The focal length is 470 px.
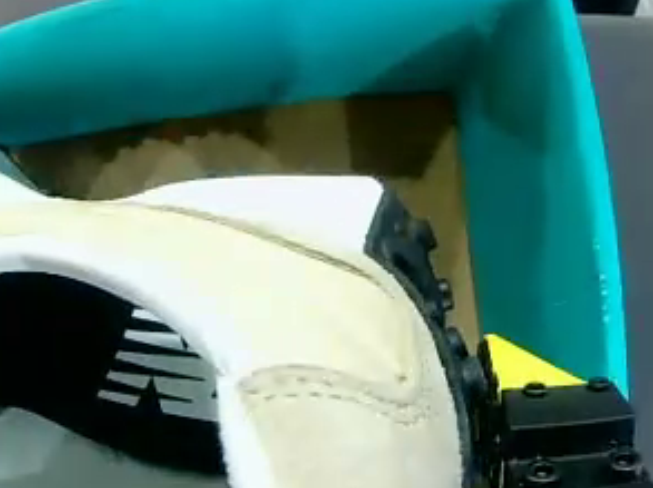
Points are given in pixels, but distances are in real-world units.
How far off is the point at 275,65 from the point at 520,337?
0.16m

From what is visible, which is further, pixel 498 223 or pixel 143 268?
pixel 498 223

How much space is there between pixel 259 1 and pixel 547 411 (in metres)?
0.14

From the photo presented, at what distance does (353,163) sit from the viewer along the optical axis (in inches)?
9.89

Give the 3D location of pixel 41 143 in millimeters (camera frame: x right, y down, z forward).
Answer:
(-187, -52, 255)

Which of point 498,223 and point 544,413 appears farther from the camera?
point 498,223

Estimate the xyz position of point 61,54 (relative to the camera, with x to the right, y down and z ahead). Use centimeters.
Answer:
(-10.5, -6.3, 14.6)

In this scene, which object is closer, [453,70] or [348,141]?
[453,70]

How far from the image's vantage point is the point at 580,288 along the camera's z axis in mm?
135

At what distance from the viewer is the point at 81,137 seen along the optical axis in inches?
10.02

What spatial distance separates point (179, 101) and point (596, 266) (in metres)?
0.20

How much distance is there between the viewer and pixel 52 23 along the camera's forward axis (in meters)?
0.12

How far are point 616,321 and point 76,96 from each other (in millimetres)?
237

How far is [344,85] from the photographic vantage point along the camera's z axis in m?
0.23

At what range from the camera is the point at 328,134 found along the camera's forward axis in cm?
25.0

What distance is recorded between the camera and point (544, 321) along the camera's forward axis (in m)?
0.17

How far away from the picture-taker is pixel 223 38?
0.16 meters

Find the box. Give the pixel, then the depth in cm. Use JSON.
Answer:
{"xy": [558, 132], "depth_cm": 13.2}
